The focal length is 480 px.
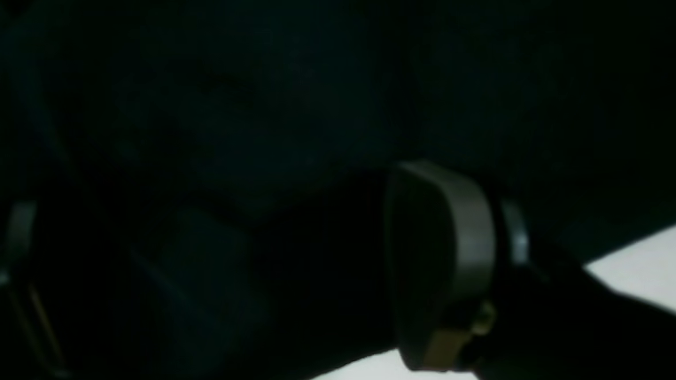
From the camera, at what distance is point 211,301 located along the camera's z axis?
107mm

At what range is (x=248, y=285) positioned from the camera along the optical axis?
0.358 ft

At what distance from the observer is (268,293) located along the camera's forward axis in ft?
0.36

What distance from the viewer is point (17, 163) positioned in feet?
0.30

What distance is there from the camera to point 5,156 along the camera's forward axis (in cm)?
9.0
